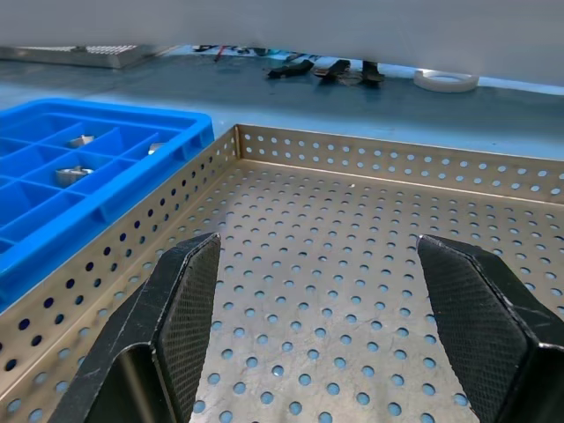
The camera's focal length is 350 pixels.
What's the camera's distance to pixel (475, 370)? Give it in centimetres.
The camera is 7.3 centimetres from pixel (475, 370).

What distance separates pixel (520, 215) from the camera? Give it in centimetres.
That's 27.6 centimetres.

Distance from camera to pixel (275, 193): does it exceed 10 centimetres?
yes

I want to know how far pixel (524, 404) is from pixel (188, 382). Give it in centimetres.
About 6.3 centimetres.

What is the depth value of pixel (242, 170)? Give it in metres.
Maybe 0.354 metres.

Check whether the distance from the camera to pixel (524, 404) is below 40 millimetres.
no

